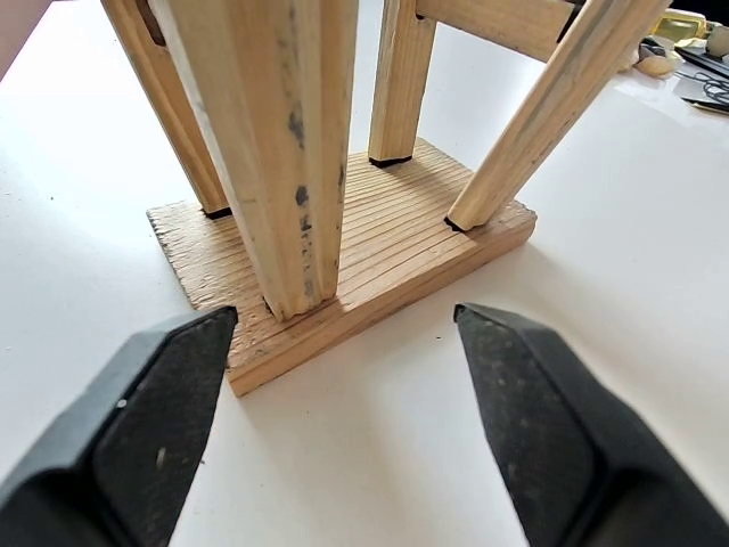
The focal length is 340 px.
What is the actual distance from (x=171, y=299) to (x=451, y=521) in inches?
6.58

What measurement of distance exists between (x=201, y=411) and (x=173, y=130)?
0.147 metres

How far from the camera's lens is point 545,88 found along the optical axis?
150 millimetres

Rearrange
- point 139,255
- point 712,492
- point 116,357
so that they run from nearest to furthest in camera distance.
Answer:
point 116,357 → point 712,492 → point 139,255

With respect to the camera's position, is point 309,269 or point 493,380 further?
point 309,269

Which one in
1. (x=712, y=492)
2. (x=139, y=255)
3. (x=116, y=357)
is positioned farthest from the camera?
(x=139, y=255)

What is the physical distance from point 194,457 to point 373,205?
179 millimetres

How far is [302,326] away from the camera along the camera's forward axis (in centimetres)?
15.5

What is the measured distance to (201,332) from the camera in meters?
0.082

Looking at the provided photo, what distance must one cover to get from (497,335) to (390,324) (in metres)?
0.107

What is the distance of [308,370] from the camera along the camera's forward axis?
164 mm

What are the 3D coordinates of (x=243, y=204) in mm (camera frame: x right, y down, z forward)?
(-36, -29, 112)

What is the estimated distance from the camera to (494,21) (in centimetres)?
16.9

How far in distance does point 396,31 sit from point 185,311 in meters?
0.202

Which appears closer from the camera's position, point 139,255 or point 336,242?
point 336,242

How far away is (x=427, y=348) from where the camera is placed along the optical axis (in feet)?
0.578

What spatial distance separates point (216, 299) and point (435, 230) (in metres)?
0.128

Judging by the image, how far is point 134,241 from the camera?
0.209 meters

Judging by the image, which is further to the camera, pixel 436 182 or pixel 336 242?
pixel 436 182

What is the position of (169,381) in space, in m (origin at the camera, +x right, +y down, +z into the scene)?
(-0.037, 0.017, 0.068)

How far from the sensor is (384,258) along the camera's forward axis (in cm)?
18.9

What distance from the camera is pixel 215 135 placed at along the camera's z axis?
93mm

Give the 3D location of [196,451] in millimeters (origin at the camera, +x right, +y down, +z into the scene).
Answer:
(-36, 36, 79)
